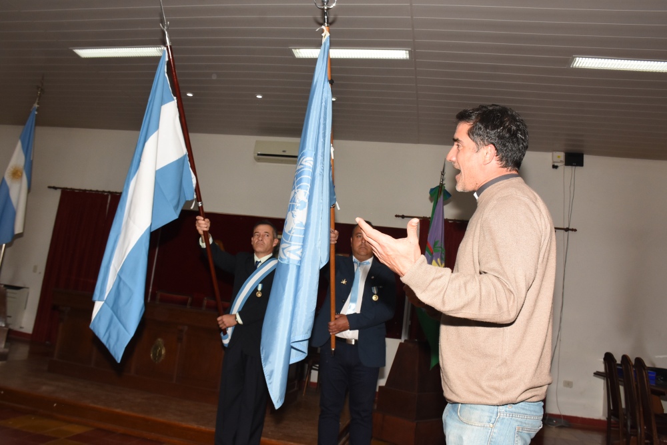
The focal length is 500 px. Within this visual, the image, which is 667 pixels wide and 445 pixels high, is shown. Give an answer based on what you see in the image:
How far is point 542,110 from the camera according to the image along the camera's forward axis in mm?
5074

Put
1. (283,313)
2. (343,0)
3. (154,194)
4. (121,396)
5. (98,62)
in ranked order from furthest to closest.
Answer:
(98,62), (121,396), (343,0), (154,194), (283,313)

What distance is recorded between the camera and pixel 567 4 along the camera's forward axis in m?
3.36

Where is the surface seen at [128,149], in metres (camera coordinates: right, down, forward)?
(-3.06, -1.09, 7.50)

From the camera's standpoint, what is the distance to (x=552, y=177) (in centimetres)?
627

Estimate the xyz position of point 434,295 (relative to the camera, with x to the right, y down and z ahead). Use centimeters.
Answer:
(24, 17, 120)

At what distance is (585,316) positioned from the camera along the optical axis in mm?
6023

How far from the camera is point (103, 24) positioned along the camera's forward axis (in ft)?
14.4

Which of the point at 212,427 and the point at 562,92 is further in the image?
the point at 562,92

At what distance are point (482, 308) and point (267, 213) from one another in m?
5.76

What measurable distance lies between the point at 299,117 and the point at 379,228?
5.56ft

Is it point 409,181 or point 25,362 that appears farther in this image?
point 409,181

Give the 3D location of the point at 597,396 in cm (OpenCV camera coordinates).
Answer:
(311, 204, 591)

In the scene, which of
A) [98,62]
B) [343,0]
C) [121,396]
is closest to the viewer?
[343,0]

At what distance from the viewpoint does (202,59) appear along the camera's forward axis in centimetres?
479

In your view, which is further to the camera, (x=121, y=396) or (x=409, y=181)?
(x=409, y=181)

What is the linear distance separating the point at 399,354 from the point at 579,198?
330cm

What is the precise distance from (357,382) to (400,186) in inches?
145

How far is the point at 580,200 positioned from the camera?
6207 mm

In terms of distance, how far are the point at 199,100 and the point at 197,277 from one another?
2.35 meters

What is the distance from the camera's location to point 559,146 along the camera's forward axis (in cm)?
605

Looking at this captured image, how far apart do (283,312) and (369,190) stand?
451 centimetres

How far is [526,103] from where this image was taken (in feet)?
16.2
